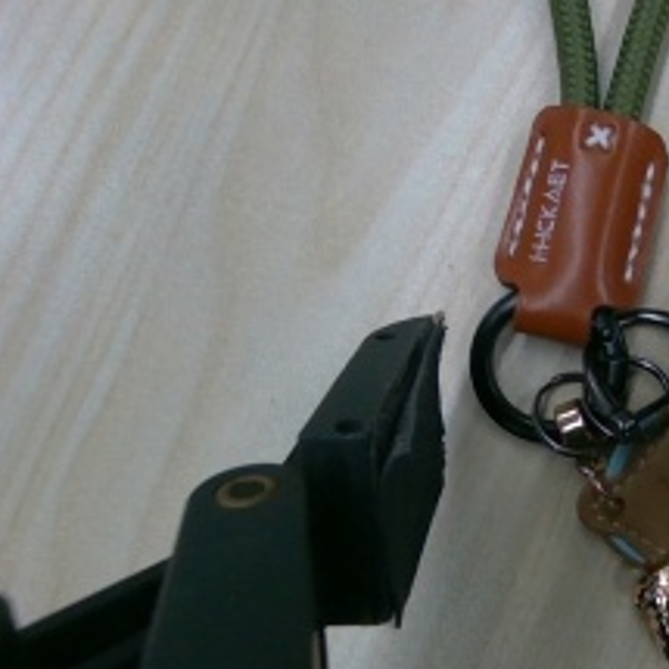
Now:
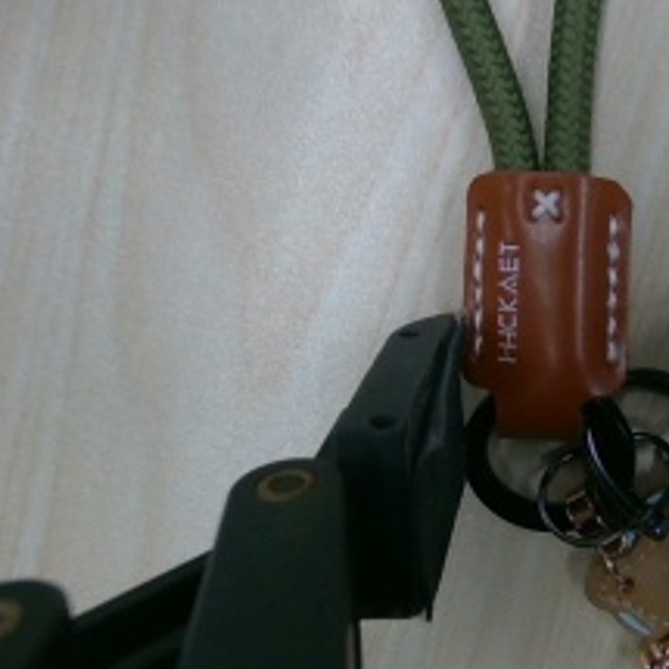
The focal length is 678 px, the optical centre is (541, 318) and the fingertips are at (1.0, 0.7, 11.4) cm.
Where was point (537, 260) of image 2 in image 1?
[581, 179]
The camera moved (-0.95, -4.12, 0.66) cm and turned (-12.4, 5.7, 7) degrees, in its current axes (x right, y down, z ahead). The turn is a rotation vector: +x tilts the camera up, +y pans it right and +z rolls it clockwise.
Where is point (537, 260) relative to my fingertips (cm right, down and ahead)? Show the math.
Match in image 1: (581, 179)
Lens distortion: small
With the camera's turn undone = (581, 179) rotated by (12.4, -5.7, -7) degrees = (486, 17)
Parallax in y = 17 - 260 = -243 px
Pixels from centre = 17 - 318 = -301 px
Depth = (focal length * move down - pixels from centre * move ahead) / parallax = (678 * (-4.12) - (-301) * 0.66) / (-243) = (-2793.36 - (-198.66)) / (-243) = -2594.7 / (-243) = 10.7 cm
Right of the camera = (x - centre x) * depth / focal length = (537 - 541) * 10.7 / 678 = -0.1 cm
Down from the camera = (y - centre y) * depth / focal length = (260 - 318) * 10.7 / 678 = -0.9 cm
From the fingertips = (right, down, depth) - fingertips = (-0.1, -0.9, 10.7) - (1.0, 0.7, 11.4) = (-1.1, -1.6, -0.7) cm
Between the fingers? maybe
